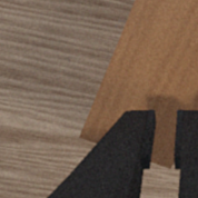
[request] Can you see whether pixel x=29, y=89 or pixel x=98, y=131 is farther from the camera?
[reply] pixel x=29, y=89
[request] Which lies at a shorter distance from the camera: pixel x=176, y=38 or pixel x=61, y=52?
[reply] pixel x=176, y=38
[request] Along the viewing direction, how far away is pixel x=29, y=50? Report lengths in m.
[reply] 0.148 m
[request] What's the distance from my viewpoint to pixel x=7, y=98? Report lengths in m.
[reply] 0.161 m
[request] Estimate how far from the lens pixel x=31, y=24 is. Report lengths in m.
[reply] 0.143 m
